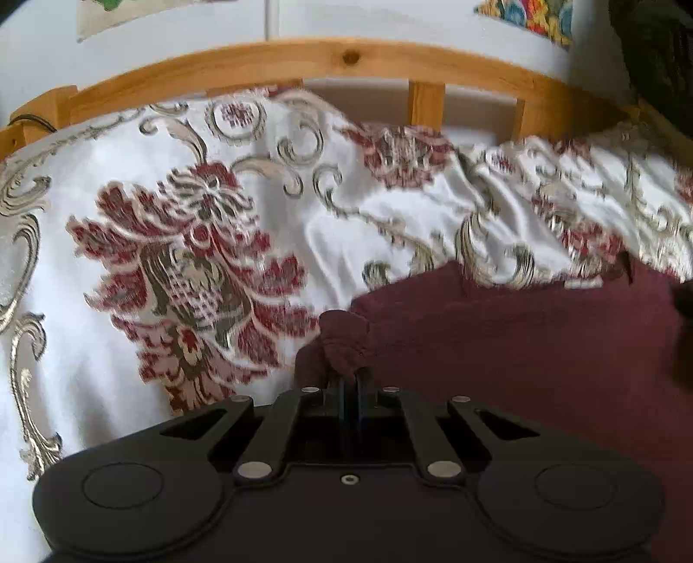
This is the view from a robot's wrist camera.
The white bedspread at (108,303) lies at roughly 128 mm from the camera.
From the maroon garment at (519,346) to the white bedspread at (108,303) it is 237 mm.
The distance from the camera to the wooden bed rail at (303,60) minus the distance to the maroon garment at (519,346) comes out to 118 mm.
The range from the camera to pixel (409,339) is 186 mm.
The distance from the camera to pixel (90,286) is 125 mm.
The camera sees pixel (261,320) at a depth of 191 mm.
The z-distance from the camera to pixel (280,31) is 318 mm.
Pixel (119,202) lies at roughly 160 mm from the camera.
